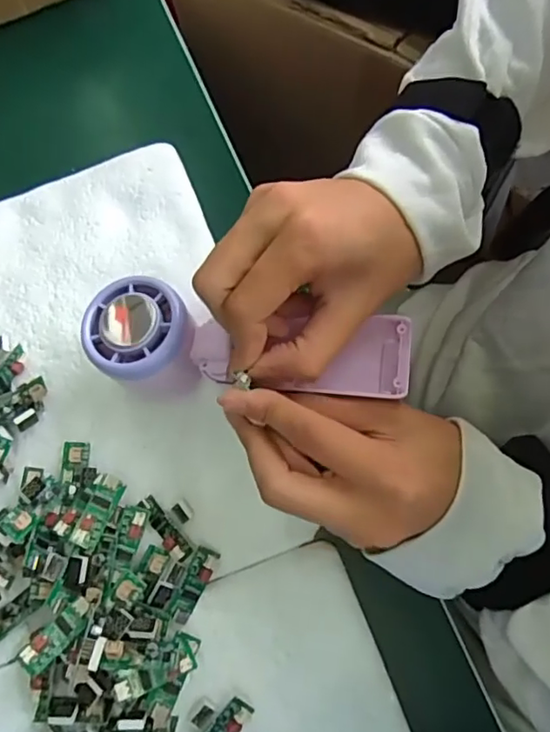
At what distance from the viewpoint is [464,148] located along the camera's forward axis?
28.1 cm

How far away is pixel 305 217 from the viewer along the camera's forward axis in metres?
0.24

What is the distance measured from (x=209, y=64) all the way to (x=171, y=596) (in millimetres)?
420

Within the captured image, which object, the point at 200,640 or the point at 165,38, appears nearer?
the point at 200,640

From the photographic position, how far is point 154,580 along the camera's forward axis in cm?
30.8

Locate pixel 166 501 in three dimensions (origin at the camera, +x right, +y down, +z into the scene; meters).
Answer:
(-0.061, 0.075, 0.320)

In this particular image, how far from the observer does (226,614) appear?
312 mm

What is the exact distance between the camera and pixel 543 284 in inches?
12.16

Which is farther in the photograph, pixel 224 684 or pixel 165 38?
pixel 165 38

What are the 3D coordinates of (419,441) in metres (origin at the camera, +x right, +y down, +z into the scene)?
(0.067, 0.035, 0.275)

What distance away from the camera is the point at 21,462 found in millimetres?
327

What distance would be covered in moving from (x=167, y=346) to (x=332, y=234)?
4.07 inches

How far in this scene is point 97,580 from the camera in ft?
0.98

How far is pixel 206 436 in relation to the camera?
33.0 cm

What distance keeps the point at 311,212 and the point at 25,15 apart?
1.071 feet

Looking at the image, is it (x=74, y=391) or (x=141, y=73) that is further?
(x=141, y=73)

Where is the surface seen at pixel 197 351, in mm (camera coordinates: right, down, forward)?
(-42, -8, 302)

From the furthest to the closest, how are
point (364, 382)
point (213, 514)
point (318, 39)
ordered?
point (318, 39), point (213, 514), point (364, 382)

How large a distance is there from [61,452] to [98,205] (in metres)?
0.16

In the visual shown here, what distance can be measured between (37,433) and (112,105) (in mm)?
301

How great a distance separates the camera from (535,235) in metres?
0.44

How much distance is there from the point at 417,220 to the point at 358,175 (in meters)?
0.04

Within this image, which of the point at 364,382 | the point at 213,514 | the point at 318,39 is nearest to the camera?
the point at 364,382
